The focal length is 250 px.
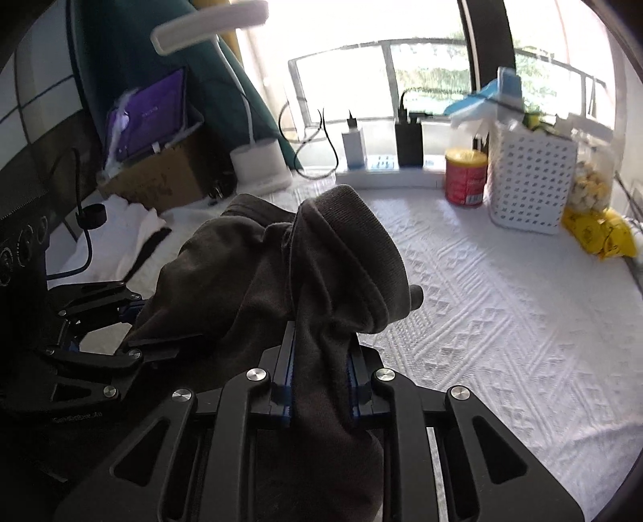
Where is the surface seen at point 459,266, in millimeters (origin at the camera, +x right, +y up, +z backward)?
(130, -4, -204)

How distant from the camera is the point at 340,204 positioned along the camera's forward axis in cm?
9.4

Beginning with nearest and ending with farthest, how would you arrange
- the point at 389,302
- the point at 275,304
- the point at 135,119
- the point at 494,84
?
the point at 389,302 < the point at 275,304 < the point at 494,84 < the point at 135,119

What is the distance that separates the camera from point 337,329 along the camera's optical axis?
9.4 cm

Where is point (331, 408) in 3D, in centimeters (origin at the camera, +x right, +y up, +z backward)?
(0.5, -5.5, -8.2)

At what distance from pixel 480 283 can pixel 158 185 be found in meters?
0.543

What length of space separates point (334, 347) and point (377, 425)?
0.113 ft

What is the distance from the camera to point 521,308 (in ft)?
0.499

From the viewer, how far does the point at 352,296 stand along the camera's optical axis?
0.094 m

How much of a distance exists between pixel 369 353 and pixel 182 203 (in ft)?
1.616

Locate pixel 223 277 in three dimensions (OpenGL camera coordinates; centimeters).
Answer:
(-5.0, -0.8, -12.5)

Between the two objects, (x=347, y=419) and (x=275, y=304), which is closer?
(x=347, y=419)

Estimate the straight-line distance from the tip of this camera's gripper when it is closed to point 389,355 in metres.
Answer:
0.065

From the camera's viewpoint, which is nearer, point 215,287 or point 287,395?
point 287,395

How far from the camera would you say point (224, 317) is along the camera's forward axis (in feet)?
0.394

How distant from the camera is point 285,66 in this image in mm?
1476

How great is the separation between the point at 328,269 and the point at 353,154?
0.302 m

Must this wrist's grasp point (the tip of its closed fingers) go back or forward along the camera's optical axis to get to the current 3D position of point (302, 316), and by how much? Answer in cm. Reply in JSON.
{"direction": "back", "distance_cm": 3.6}

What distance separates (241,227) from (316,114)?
6.667 ft

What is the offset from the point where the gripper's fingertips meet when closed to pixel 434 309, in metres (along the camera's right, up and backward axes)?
(0.091, -0.001, -0.050)

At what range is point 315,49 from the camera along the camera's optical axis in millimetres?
1353

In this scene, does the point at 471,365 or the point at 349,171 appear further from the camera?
the point at 349,171

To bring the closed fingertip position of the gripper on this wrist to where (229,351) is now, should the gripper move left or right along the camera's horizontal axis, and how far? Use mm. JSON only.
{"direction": "left", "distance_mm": 48}

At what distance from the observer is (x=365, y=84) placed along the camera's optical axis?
4.797ft

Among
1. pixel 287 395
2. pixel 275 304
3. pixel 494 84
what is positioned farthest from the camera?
pixel 494 84

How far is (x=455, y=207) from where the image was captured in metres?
0.271

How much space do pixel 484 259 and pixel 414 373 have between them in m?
0.135
